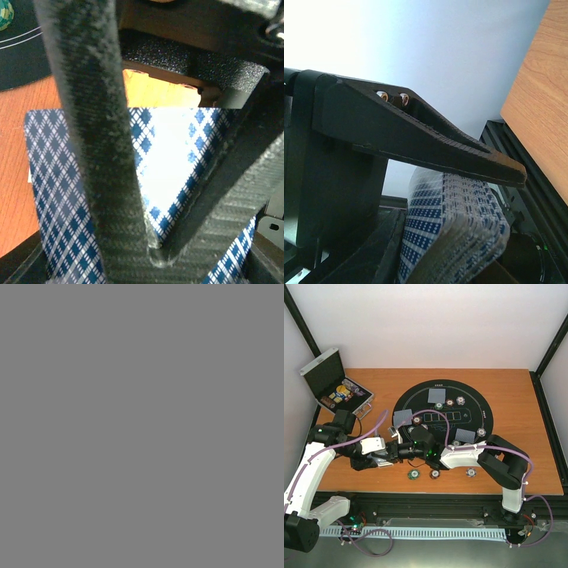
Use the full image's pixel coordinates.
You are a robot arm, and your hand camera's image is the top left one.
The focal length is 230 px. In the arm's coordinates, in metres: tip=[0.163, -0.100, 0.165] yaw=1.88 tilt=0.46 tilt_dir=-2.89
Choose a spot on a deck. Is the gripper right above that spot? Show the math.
Deck: at (172, 160)
Spot straight below the gripper: (147, 226)
Offset right in the picture ≈ 0.005 m
Offset up in the picture ≈ 0.030 m
Picture right, in the arm's axes = (cos(yaw), sin(yaw)) = (cos(1.88), sin(1.88)) = (-0.304, 0.953)
Picture up, in the arm's axes = (-sin(yaw), cos(yaw)) = (-0.953, -0.304)
Move = offset right × picture right + offset up × picture up = 0.005 × (-0.304, 0.953) + 0.030 × (-0.953, -0.304) = (-0.030, -0.004) m
Target = tip + move = (0.163, -0.100) + (-0.030, -0.004) = (0.133, -0.104) m
Distance to move = √((-0.030)² + (-0.004)²) = 0.030 m
Lined up (within 0.02 m)? 0.030 ≥ 0.02, so no
